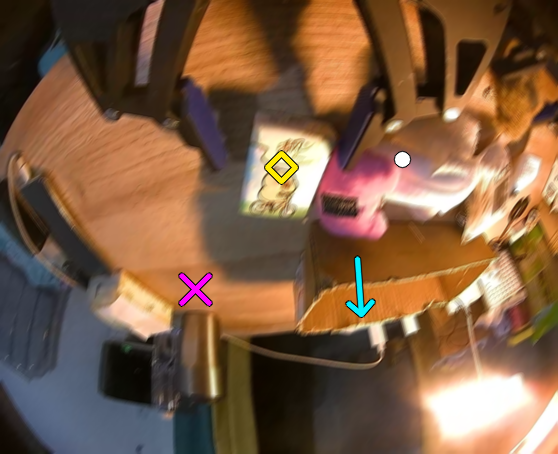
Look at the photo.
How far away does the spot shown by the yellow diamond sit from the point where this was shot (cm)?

11.6 centimetres

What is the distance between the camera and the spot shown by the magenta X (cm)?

27.2 centimetres

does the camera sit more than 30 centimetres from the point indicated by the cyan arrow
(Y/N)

N

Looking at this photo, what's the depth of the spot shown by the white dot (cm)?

11.5 centimetres

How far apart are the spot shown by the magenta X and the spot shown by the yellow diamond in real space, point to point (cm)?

23.1 centimetres

